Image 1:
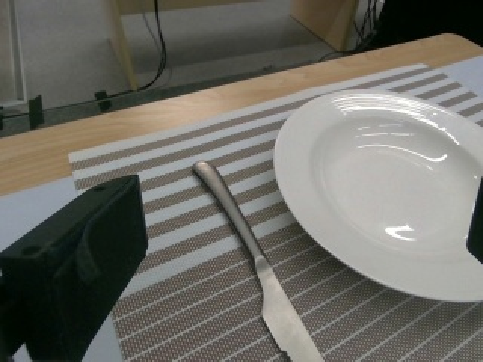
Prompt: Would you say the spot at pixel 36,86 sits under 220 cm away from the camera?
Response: Yes

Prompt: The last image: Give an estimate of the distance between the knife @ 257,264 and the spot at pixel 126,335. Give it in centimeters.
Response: 8.9 cm

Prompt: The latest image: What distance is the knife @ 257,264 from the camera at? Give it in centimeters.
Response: 22.4 cm

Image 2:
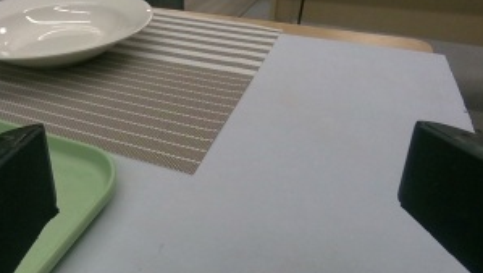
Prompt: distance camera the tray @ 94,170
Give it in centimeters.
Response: 22.0 cm

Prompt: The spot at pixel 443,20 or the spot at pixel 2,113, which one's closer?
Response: The spot at pixel 2,113

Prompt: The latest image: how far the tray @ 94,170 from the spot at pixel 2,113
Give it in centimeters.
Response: 12.1 cm

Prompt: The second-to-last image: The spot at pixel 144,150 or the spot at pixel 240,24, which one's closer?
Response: The spot at pixel 144,150

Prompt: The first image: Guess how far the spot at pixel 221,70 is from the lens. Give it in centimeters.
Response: 179.4 cm

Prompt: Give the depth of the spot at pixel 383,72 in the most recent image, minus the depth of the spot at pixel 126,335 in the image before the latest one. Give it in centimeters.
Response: 17.3 cm

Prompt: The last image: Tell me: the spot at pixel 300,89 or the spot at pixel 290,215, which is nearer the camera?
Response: The spot at pixel 290,215

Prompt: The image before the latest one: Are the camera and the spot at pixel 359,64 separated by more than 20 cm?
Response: Yes

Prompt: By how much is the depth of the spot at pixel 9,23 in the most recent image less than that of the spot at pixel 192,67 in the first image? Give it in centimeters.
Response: 142.7 cm

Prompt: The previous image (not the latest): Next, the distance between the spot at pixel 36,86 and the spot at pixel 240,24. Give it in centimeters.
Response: 124.7 cm

